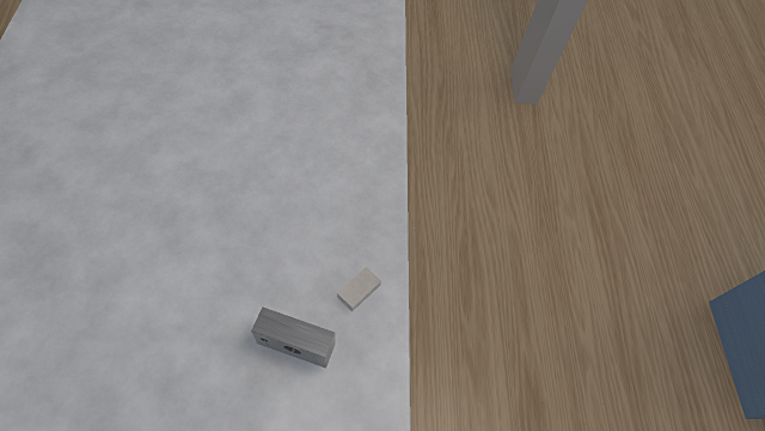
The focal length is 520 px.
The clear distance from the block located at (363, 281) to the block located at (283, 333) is 57 millimeters.
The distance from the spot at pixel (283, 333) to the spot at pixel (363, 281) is 156 millimeters.
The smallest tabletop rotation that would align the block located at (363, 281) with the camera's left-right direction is 46°.
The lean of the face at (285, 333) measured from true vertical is 90°.
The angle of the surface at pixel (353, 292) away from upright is 90°.
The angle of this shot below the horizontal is 60°.
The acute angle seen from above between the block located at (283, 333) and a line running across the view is 18°.
